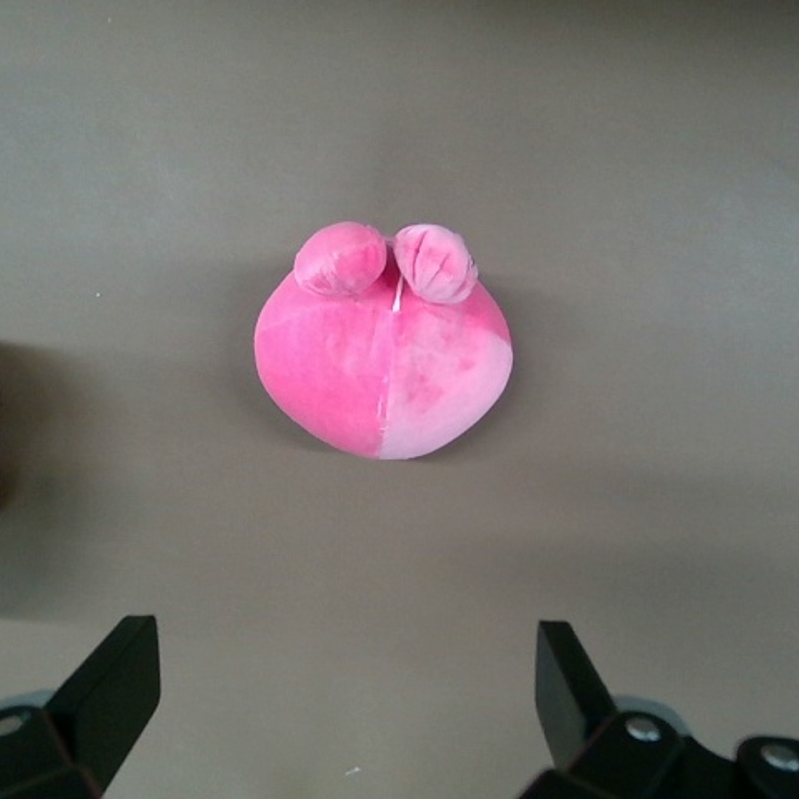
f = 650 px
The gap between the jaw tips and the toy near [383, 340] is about 26.9 cm.
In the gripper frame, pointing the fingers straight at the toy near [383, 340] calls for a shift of 0.5 cm to the right and 7.0 cm up.
